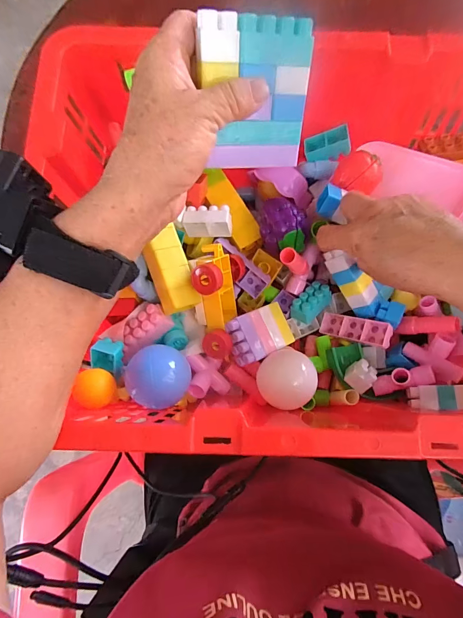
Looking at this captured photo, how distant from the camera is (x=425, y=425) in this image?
22.1 cm

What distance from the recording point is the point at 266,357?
335 millimetres

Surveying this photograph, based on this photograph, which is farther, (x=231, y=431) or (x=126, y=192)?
(x=231, y=431)

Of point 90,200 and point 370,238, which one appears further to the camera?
point 370,238

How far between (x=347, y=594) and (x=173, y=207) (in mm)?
285

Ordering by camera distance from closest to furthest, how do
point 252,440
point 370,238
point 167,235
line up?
point 252,440
point 370,238
point 167,235

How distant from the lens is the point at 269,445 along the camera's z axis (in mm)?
221

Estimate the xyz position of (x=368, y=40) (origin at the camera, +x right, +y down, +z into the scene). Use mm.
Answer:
(120, -229, 320)

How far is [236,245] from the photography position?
375 millimetres

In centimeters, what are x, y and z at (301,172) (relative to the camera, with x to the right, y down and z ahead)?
(7.8, -14.6, 39.2)

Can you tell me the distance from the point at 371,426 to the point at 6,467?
294 mm

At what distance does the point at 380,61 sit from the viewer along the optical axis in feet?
1.055

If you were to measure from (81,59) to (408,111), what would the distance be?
1.018 feet

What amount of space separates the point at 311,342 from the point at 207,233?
0.165 m

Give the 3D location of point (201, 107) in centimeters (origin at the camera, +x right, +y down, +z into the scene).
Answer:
(-1.6, -11.2, 21.0)

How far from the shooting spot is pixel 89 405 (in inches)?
11.66

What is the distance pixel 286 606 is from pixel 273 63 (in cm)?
36.3

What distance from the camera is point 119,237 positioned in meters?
0.209

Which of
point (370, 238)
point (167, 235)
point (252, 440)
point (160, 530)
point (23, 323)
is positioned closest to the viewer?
point (23, 323)

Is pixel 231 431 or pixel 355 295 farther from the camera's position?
pixel 355 295

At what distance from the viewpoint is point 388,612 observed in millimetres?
200

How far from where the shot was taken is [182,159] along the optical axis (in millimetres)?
206

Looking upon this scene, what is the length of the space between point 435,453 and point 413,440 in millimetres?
17
